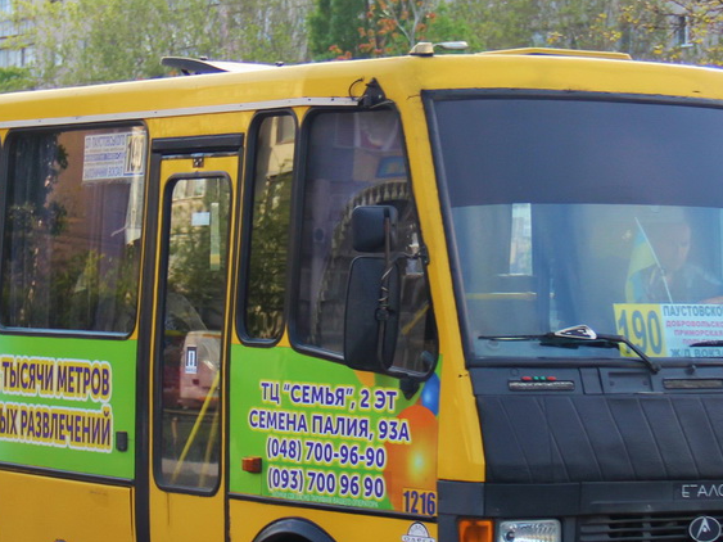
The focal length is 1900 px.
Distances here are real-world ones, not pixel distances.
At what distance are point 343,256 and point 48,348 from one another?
219 centimetres

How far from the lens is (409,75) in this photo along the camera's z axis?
286 inches

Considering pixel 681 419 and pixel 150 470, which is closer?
pixel 681 419

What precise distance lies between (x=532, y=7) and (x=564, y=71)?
5283 centimetres

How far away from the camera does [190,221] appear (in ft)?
27.4

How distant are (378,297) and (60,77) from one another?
6786cm

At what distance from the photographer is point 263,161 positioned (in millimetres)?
7958

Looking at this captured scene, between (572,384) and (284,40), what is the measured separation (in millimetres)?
60479

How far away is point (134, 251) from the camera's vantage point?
28.4 feet

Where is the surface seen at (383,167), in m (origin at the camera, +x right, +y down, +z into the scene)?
(0.08, -0.40, 7.36)

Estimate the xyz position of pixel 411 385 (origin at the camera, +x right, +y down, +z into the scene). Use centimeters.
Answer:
(18, 42, 694)

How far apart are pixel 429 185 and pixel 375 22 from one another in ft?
127

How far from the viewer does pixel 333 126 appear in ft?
25.1

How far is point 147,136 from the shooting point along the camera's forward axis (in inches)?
342

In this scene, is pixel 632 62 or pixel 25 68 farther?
pixel 25 68

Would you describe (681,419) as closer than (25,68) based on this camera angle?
Yes

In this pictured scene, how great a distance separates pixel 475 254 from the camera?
23.1 feet

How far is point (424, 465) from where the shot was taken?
22.5 ft

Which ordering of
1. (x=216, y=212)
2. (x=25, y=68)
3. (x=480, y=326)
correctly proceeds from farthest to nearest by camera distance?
1. (x=25, y=68)
2. (x=216, y=212)
3. (x=480, y=326)

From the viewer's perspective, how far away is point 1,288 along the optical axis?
957 centimetres

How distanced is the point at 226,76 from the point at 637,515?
2.72 metres

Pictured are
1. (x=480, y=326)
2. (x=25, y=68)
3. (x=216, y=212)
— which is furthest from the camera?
(x=25, y=68)

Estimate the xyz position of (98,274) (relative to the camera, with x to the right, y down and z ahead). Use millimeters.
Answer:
(-1234, 15, 8913)
